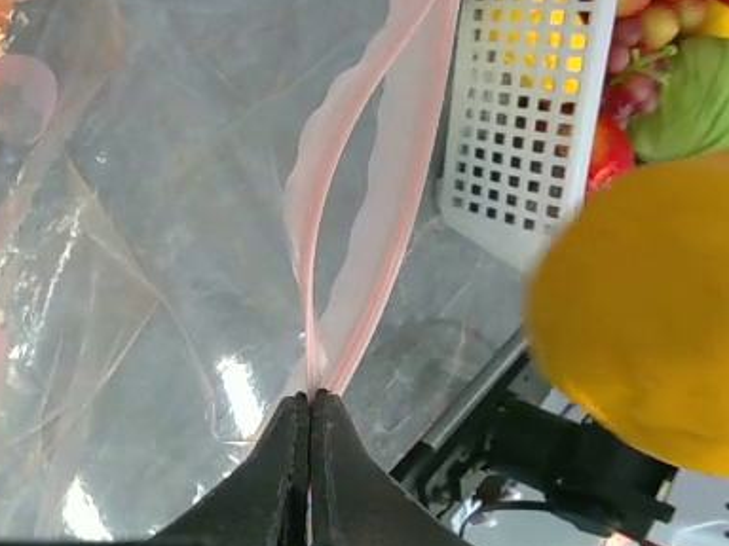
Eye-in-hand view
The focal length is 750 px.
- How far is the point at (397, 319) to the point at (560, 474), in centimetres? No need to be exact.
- 19 centimetres
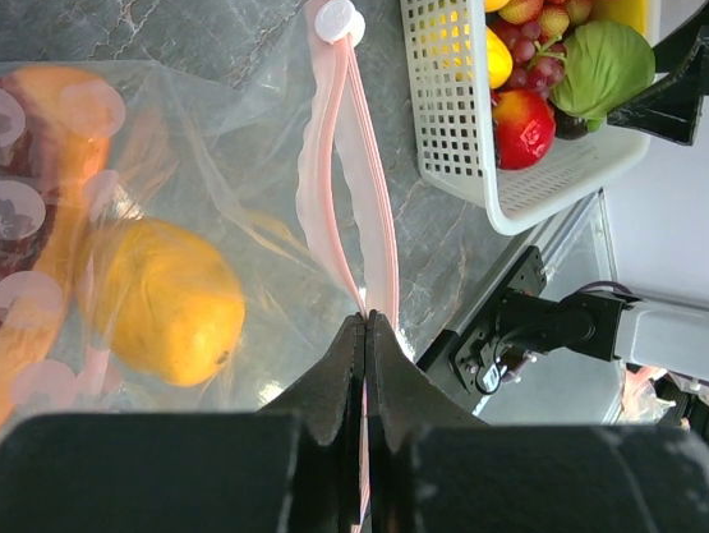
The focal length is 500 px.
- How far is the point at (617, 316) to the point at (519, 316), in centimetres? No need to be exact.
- 11 centimetres
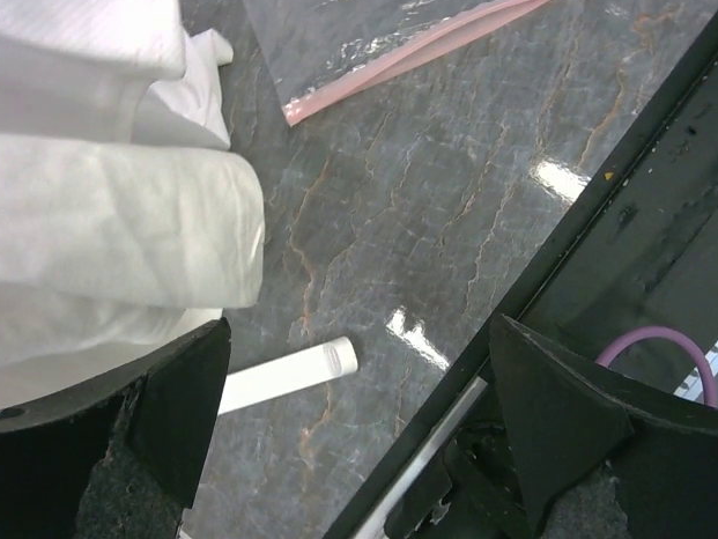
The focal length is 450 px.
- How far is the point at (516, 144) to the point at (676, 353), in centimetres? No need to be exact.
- 19 centimetres
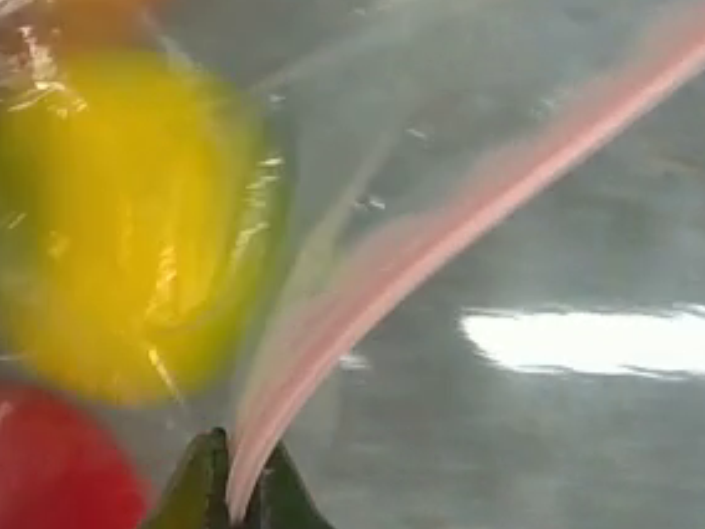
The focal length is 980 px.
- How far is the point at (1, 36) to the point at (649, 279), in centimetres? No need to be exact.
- 18 centimetres
